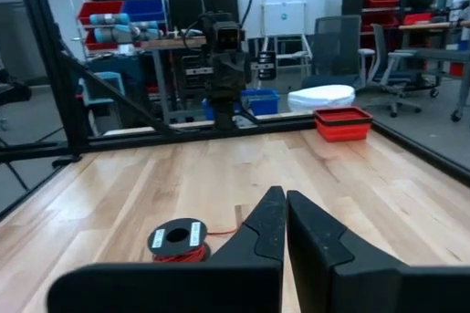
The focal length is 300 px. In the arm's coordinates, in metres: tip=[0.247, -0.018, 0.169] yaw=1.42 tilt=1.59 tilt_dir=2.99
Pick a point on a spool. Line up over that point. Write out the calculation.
Spool: pixel (176, 245)
Spot straight below the gripper: below the picture
Gap right in the picture ~ -0.113 m
Gap up in the picture ~ 0.170 m
Picture right, in the arm's axes = (cos(yaw), sin(yaw)) = (cos(1.42), sin(1.42)) = (0.150, 0.989)
Picture up, in the arm's axes = (-sin(yaw), cos(yaw)) = (-0.989, 0.150)
Move = gap right * picture right + gap up * picture up = -0.113 * (0.150, 0.989) + 0.170 * (-0.989, 0.150) = (-0.185, -0.086) m
New position = tip + move = (0.247, -0.018) + (-0.185, -0.086) = (0.062, -0.104) m
Length of the move = sqrt((-0.185)**2 + (-0.086)**2) = 0.204 m
Lined up already (within 0.02 m)? 0.204 >= 0.02, so no
